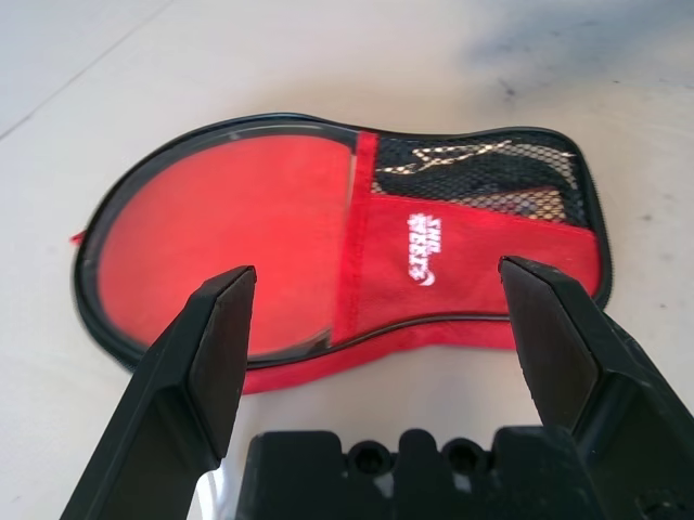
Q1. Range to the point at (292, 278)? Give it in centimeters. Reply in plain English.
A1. Looking through the camera, the point at (292, 278) is about 22 cm away.

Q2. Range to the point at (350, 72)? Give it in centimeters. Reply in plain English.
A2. Looking through the camera, the point at (350, 72) is about 34 cm away.

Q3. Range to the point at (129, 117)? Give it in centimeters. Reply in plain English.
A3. Looking through the camera, the point at (129, 117) is about 34 cm away.

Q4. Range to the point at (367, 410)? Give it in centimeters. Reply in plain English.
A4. Looking through the camera, the point at (367, 410) is about 19 cm away.

